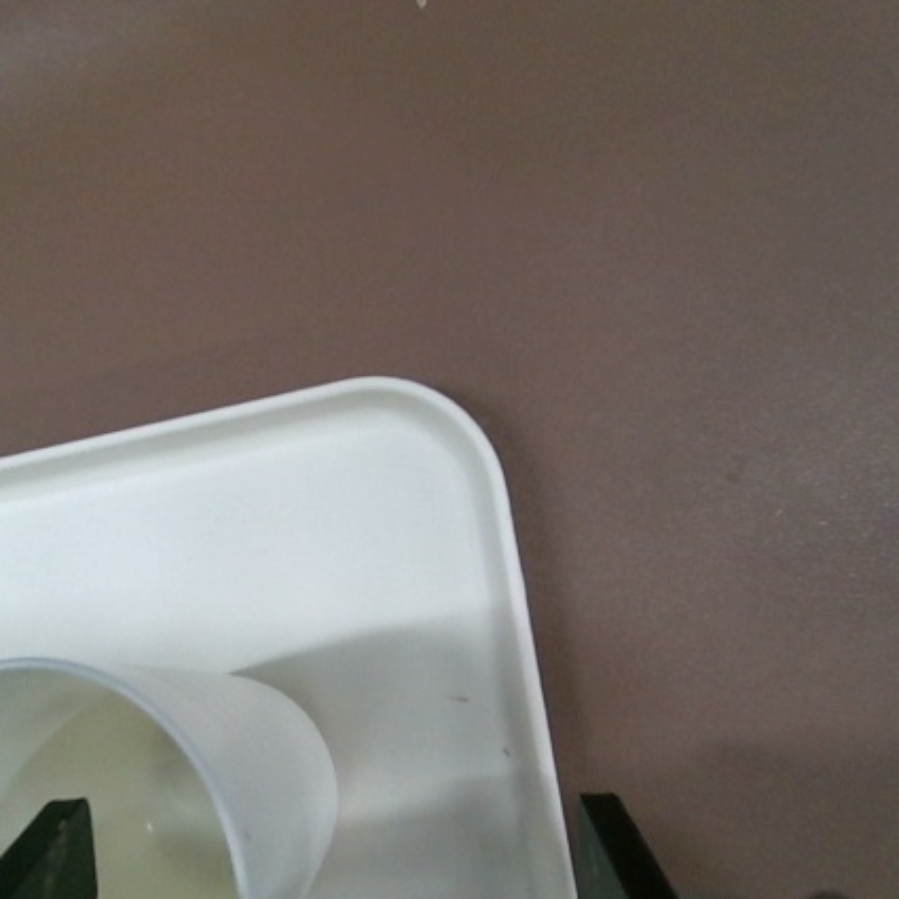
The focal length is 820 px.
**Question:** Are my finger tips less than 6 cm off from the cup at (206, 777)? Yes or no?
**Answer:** yes

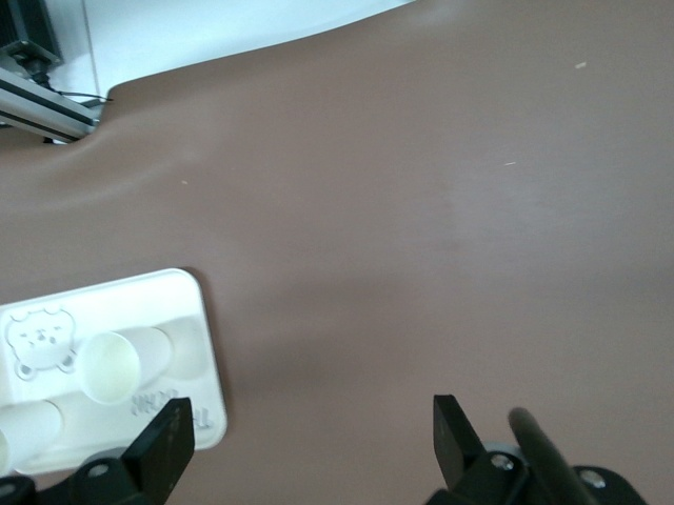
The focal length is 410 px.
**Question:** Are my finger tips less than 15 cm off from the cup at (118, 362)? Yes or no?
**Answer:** no

